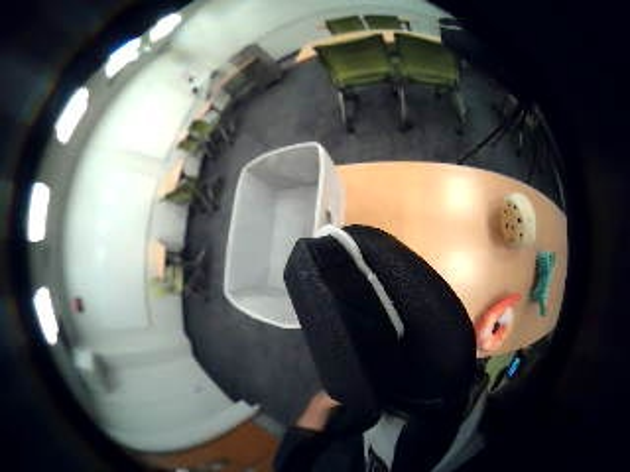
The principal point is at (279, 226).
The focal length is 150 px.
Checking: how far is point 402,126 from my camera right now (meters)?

0.835m.

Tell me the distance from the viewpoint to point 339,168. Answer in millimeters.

That's 387mm.

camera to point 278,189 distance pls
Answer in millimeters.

468mm from the camera.

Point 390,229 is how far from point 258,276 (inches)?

14.2in or so.

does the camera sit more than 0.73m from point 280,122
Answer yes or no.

yes

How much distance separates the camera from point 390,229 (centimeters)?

Roughly 29.7cm from the viewpoint.

